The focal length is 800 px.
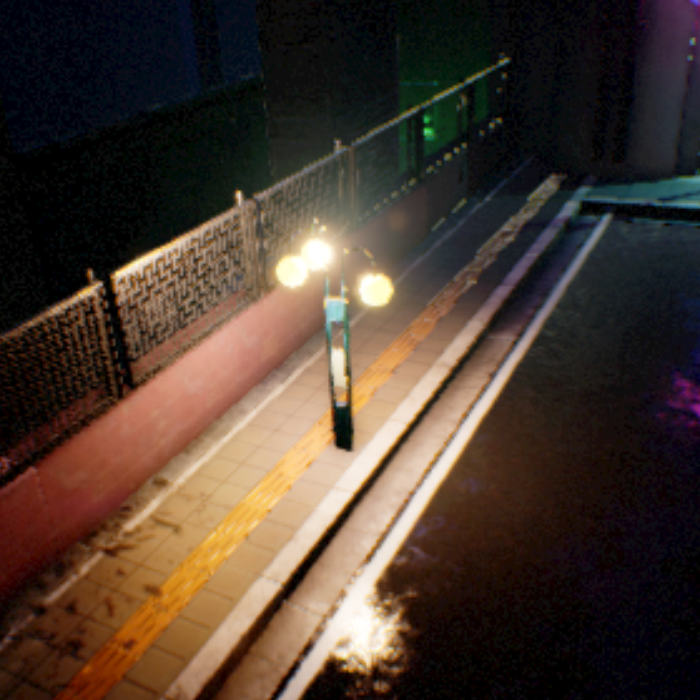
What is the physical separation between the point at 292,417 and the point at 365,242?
3.78 m

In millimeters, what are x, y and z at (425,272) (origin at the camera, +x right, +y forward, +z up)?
(1114, 12822, 1187)

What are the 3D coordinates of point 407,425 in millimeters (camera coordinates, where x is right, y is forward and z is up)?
(587, 8842, -840)

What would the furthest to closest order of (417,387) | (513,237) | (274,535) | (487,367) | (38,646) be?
1. (513,237)
2. (487,367)
3. (417,387)
4. (274,535)
5. (38,646)

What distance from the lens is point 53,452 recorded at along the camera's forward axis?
22.0 ft

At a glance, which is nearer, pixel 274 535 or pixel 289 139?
pixel 274 535

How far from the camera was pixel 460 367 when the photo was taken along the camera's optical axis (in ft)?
33.8

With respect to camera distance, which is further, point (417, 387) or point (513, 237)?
point (513, 237)

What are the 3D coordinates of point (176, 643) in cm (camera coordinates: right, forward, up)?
(-136, 607, -229)

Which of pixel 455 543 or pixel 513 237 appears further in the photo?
pixel 513 237

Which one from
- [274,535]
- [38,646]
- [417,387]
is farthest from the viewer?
[417,387]

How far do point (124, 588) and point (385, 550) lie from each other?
2343 millimetres

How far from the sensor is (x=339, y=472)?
8.05 m

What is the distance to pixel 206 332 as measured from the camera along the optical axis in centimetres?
848

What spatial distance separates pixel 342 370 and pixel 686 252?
7.97 metres

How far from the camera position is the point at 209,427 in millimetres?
8824

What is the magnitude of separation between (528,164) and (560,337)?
8.26 metres

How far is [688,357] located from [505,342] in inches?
85.5

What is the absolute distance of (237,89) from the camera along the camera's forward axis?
3095 centimetres

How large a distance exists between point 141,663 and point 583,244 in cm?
1074

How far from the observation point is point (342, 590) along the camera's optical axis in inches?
270

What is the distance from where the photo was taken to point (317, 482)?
311 inches

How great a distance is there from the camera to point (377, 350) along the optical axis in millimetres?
10471
